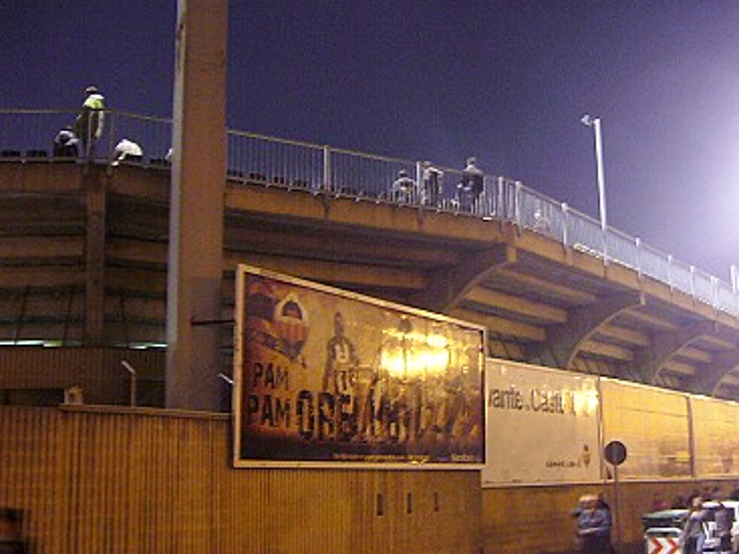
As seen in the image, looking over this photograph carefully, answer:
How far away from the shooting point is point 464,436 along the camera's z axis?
72.5 ft

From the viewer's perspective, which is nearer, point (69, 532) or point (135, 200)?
point (69, 532)

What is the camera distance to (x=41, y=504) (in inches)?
530

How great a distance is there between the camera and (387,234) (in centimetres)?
2280

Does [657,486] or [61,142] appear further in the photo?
[657,486]

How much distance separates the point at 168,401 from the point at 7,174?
532cm

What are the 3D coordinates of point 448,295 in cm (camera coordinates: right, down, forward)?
(196, 45, 2520)

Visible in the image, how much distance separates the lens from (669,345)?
38635 millimetres

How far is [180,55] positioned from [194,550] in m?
8.93

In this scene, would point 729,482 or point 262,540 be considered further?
point 729,482

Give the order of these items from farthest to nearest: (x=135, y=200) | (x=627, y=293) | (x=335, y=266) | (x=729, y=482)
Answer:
(x=729, y=482) → (x=627, y=293) → (x=335, y=266) → (x=135, y=200)

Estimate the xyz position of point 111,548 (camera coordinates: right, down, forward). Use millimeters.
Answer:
(-3535, 3739, 14111)

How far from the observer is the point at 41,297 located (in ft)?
70.5

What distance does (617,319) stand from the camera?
3523 centimetres

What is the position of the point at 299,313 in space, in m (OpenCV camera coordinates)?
(-1.21, 0.63, 17.65)

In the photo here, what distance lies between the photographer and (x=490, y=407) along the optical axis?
23333mm

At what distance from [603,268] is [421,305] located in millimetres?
6295

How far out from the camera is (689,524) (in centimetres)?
2204

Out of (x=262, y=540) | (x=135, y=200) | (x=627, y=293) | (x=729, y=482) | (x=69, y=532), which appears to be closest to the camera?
(x=69, y=532)

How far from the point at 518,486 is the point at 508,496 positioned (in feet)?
1.82

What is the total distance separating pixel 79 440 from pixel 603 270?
18.3m

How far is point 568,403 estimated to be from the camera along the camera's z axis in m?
26.4

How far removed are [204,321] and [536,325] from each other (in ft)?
55.4
